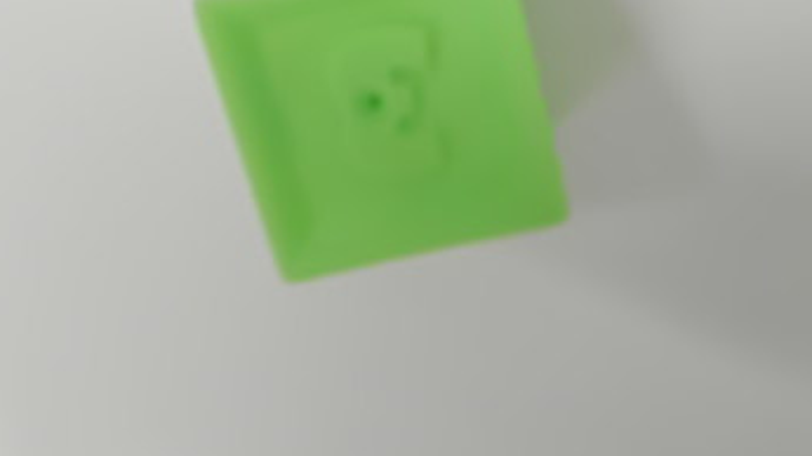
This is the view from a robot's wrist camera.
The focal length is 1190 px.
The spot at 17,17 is 0.0 cm above the work surface.
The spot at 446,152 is 5.2 cm above the work surface.
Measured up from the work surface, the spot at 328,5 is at 5.1 cm.
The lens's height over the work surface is 25.1 cm.
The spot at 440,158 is 5.2 cm above the work surface.
